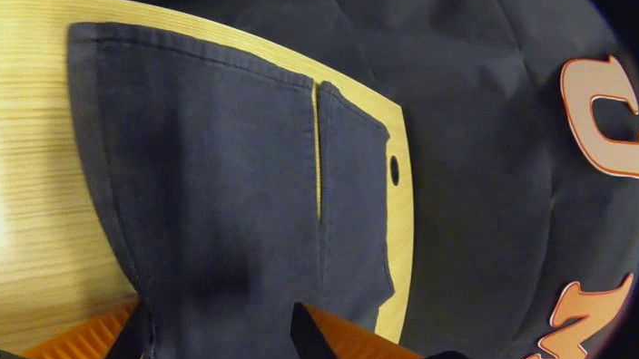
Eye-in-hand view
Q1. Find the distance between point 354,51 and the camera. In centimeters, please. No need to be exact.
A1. The camera is 69 cm from point 354,51.

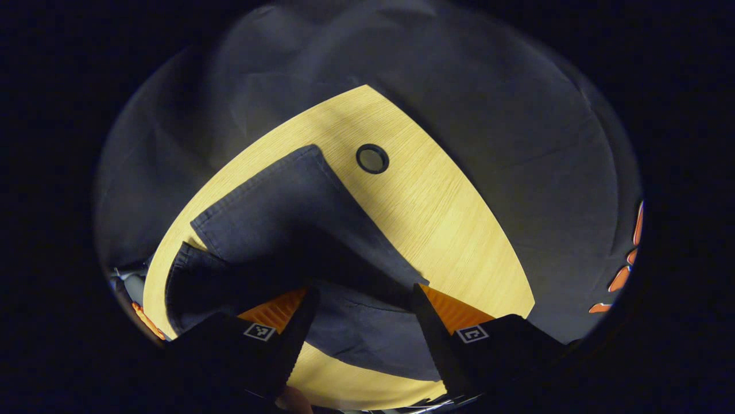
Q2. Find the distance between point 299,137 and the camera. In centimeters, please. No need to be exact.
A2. The camera is 28 cm from point 299,137.

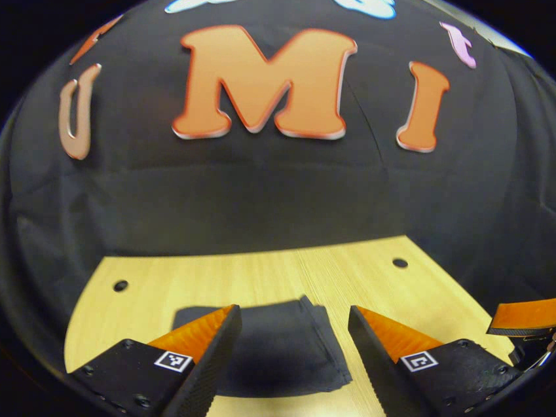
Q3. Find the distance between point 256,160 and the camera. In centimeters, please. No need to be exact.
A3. The camera is 45 cm from point 256,160.

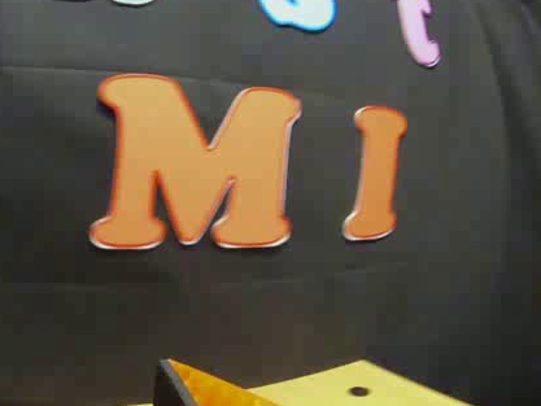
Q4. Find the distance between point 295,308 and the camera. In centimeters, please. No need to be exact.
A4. The camera is 86 cm from point 295,308.

